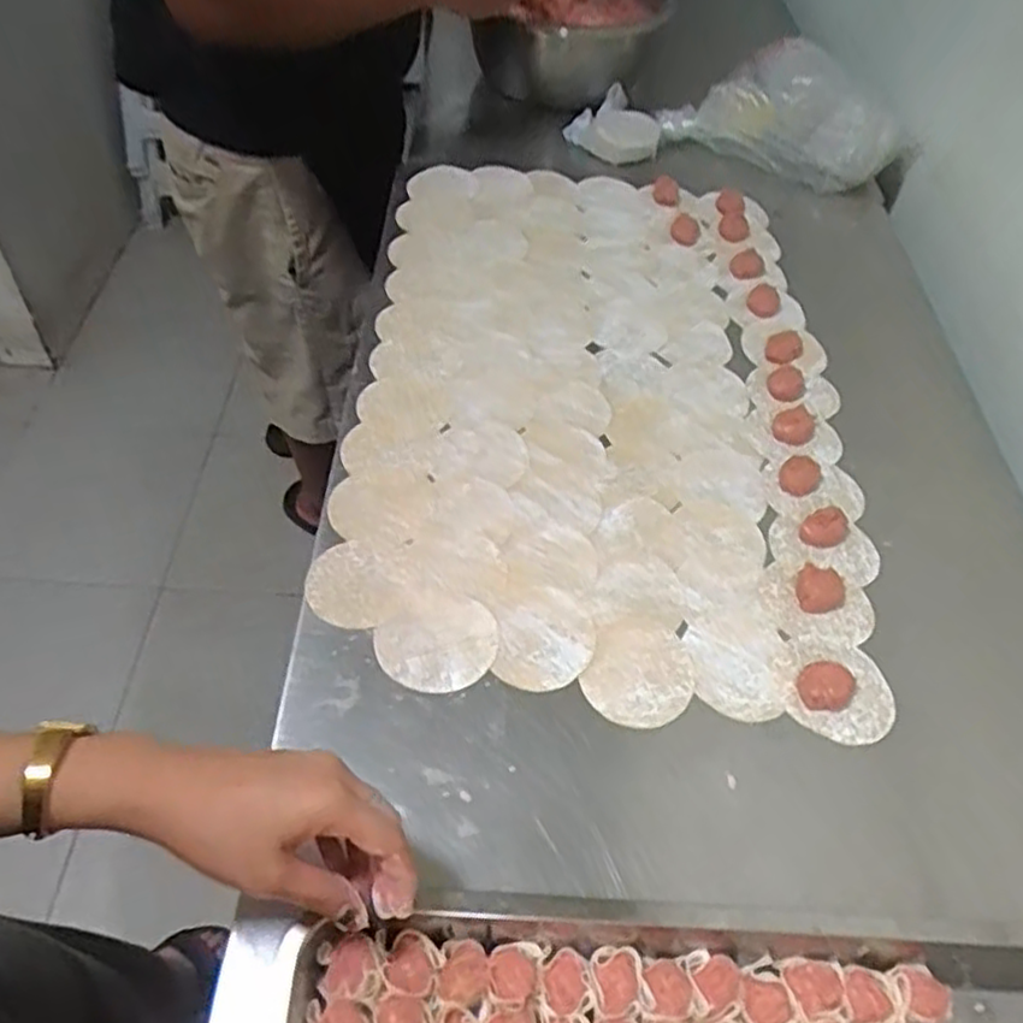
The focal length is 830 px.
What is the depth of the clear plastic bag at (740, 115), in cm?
103.2
